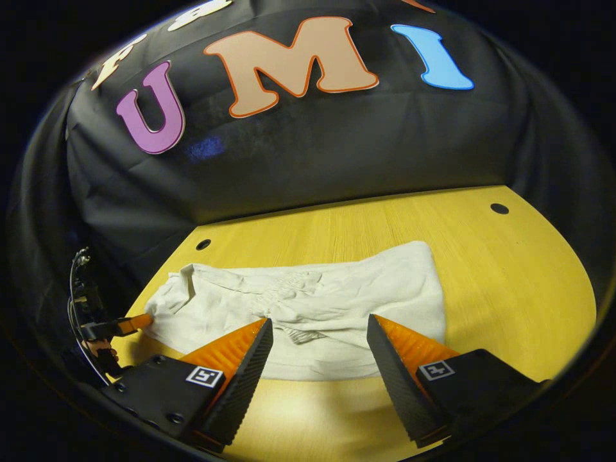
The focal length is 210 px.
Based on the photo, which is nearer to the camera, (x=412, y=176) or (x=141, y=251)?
(x=412, y=176)

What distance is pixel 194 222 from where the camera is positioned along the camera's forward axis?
0.70m

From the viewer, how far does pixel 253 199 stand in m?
0.60

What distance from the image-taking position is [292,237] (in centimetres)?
51.0

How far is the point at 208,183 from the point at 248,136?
8.55 inches

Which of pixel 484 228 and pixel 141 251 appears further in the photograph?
pixel 141 251

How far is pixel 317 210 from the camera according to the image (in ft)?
1.97

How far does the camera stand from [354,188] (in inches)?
21.50

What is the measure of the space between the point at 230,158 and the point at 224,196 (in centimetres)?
14.6

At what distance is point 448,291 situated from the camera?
0.26 metres

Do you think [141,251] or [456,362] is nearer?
[456,362]

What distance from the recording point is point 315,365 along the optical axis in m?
0.21

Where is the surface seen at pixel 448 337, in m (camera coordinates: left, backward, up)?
(-0.189, -0.193, -0.163)

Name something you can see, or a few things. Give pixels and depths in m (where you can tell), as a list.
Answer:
- trousers [346,289]: 0.264 m
- table [512,276]

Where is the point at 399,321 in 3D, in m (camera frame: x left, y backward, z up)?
(-0.108, -0.204, -0.122)

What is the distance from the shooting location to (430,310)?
20.3 cm

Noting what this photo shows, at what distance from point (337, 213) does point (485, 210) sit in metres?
0.43

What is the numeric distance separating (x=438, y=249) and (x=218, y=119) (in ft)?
2.01
